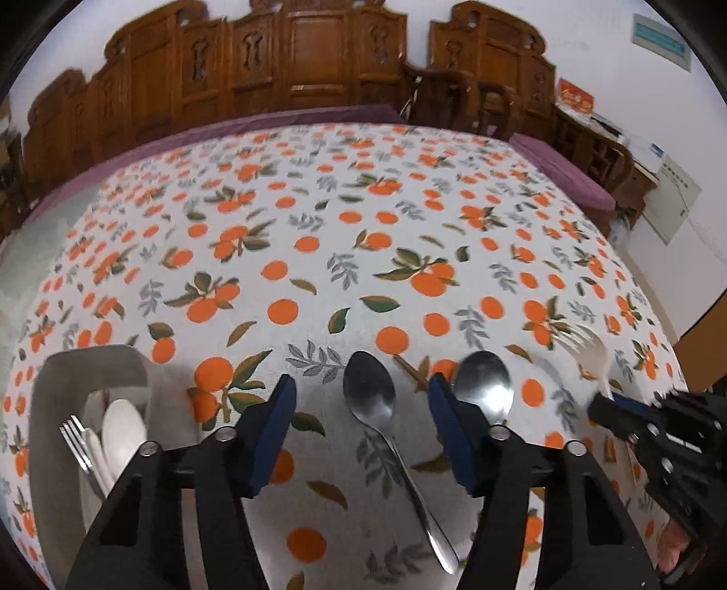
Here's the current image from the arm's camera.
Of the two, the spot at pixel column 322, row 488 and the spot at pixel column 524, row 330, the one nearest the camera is the spot at pixel column 322, row 488.
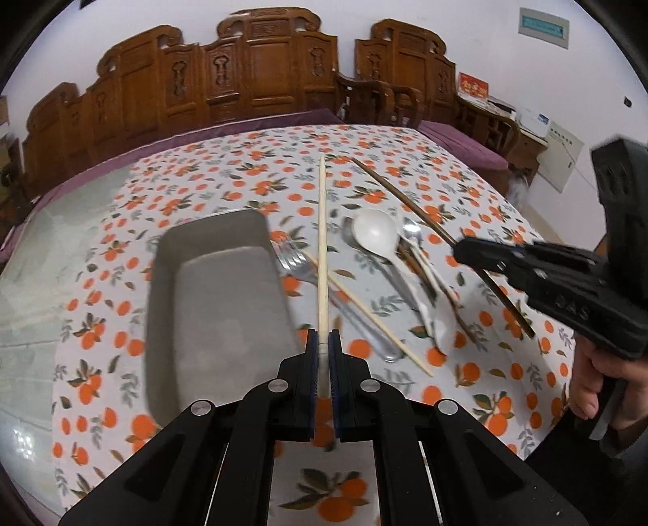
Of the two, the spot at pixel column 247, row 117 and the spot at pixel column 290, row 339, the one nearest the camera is the spot at pixel column 290, row 339.
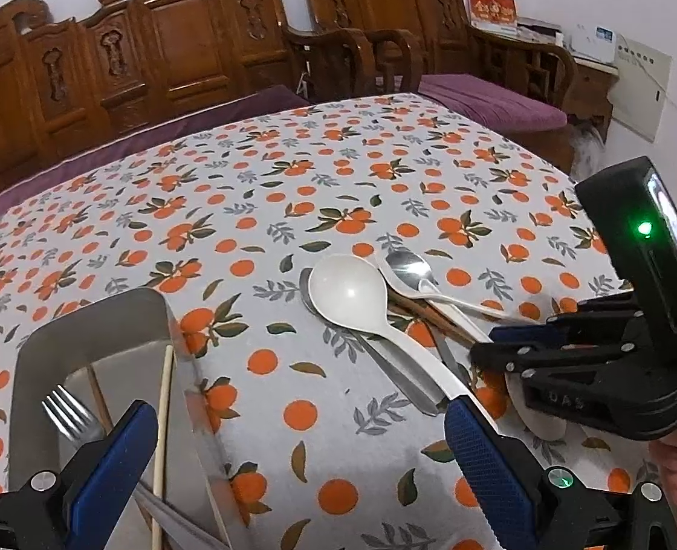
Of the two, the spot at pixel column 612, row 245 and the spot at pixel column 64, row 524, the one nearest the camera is the spot at pixel column 64, row 524.
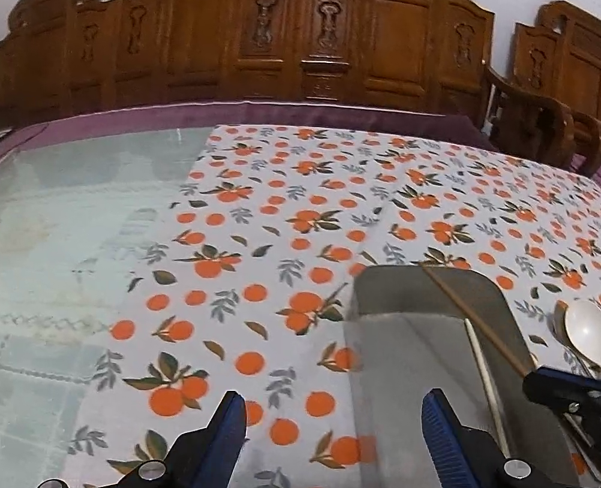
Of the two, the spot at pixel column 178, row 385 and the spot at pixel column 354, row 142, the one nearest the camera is the spot at pixel column 178, row 385.
